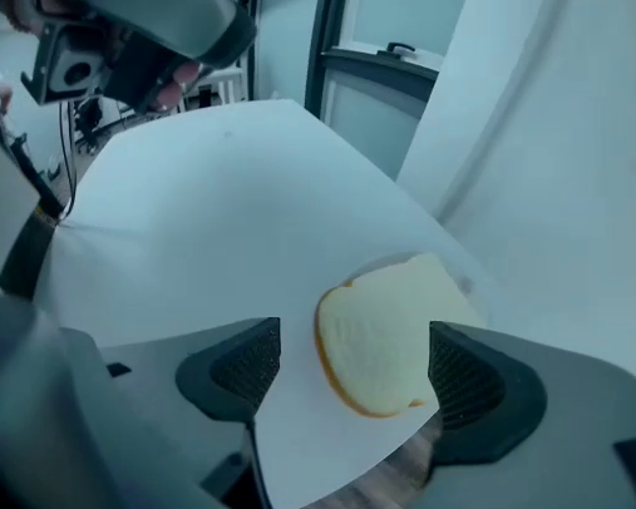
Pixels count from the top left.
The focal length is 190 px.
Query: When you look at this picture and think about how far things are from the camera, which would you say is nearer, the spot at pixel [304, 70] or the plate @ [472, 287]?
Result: the plate @ [472, 287]
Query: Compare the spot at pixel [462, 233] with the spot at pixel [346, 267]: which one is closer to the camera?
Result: the spot at pixel [346, 267]
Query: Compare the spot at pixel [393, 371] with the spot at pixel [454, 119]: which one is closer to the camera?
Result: the spot at pixel [393, 371]
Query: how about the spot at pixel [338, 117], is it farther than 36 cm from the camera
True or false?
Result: true
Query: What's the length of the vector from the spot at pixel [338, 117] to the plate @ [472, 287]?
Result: 107.3 cm
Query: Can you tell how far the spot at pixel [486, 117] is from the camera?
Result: 15.5 cm
